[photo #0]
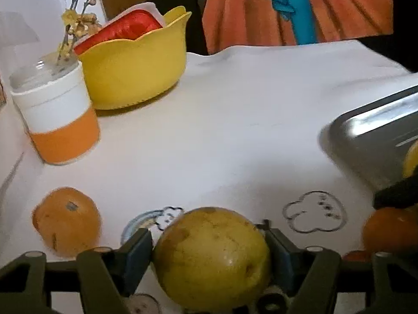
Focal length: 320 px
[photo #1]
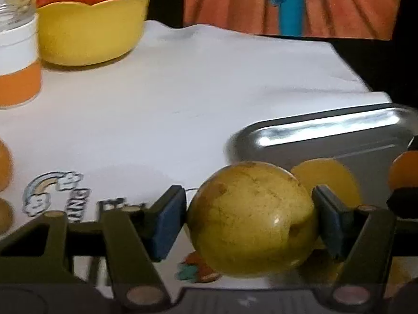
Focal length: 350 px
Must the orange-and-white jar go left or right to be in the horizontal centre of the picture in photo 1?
Right

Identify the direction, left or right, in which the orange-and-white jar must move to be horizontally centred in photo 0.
Right

